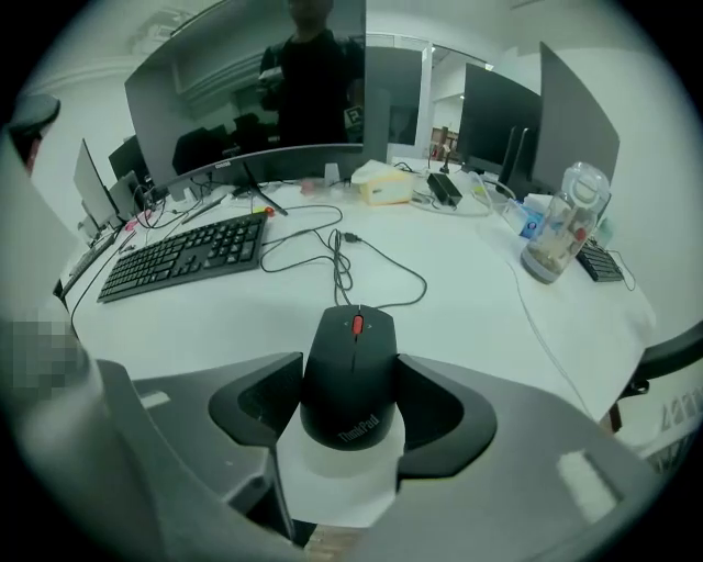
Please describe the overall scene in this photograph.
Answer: The photograph shows an office workspace seen through a wide-angle lens, with a gripper holding a dark computer peripheral in the foreground. A white desk holds a black keyboard, loose cables, a transparent container and a pack of tissues. Several dark monitors stand around the desk, and the largest one reflects a person.
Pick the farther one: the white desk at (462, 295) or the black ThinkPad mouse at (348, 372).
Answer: It would be the white desk.
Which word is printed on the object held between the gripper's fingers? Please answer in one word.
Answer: ThinkPad
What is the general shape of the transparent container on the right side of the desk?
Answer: Roughly cylindrical
